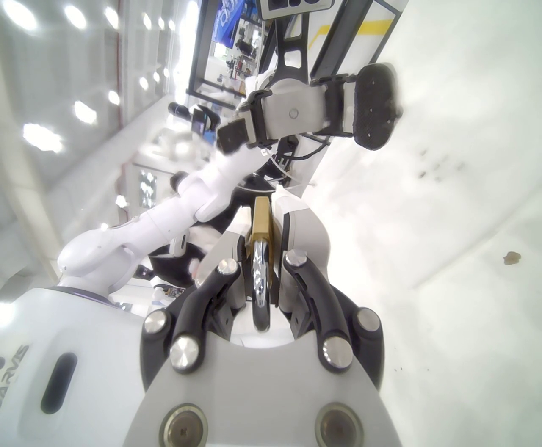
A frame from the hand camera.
nearest pick (the chrome shackle at <258, 279>, the spot at <398, 236>): chrome shackle at <258, 279>
measured distance the spot at <339, 227> to the brass padlock at <262, 220> (inches): 14
the brass padlock at <262, 220> depth value (inches): 4
the spot at <96, 95> range from camera (inches): 133
